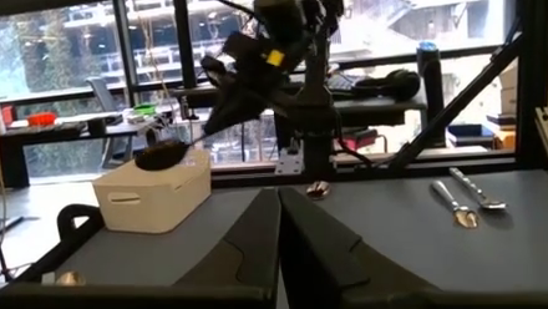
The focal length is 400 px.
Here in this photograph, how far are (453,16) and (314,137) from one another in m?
2.791

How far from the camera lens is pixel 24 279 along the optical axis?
47.7cm

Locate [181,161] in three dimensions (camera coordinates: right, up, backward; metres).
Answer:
(-0.162, -0.012, -0.692)

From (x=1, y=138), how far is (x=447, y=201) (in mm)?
2306

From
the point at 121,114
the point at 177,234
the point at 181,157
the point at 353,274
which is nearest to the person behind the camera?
the point at 353,274

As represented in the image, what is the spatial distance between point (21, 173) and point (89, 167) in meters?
0.610

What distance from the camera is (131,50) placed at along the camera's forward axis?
315.9 centimetres

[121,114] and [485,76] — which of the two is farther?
[121,114]

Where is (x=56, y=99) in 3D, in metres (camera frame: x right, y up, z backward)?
(-1.820, 0.462, -3.198)

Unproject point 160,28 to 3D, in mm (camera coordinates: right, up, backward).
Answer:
(-914, 1013, -3114)

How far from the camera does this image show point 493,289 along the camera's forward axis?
1.390 feet

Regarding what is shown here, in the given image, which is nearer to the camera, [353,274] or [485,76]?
[353,274]

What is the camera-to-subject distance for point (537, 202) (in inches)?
23.82

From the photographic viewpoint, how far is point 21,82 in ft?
10.500

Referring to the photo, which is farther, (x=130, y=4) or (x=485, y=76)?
(x=130, y=4)

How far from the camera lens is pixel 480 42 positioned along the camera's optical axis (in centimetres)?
312.0

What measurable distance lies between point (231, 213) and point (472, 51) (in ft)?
10.008

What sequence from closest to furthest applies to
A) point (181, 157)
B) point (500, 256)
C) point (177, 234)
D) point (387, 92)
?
1. point (500, 256)
2. point (177, 234)
3. point (181, 157)
4. point (387, 92)

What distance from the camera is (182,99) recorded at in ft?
4.430

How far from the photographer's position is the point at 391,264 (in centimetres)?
6.9

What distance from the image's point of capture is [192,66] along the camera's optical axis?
1.350 m

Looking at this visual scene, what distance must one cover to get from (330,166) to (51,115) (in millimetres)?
2232

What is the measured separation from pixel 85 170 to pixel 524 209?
11.170 feet
